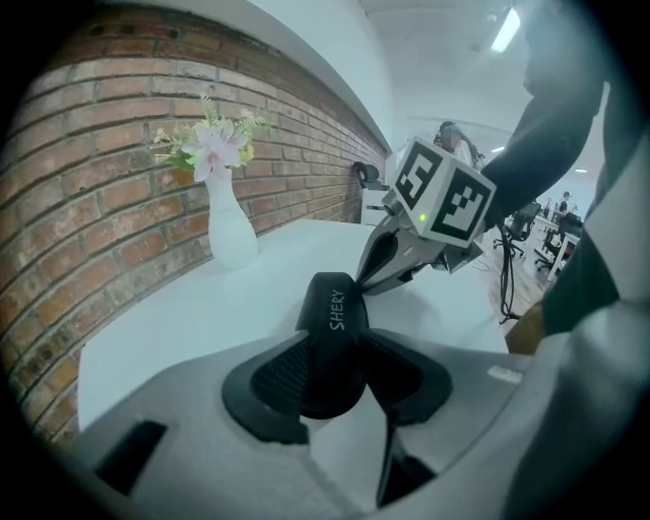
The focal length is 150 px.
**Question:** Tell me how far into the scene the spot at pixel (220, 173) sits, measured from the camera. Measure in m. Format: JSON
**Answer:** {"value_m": 0.228}

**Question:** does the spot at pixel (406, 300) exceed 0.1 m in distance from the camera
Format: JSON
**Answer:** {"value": true}

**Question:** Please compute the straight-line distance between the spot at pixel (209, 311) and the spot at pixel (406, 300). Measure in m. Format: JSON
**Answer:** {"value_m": 0.307}

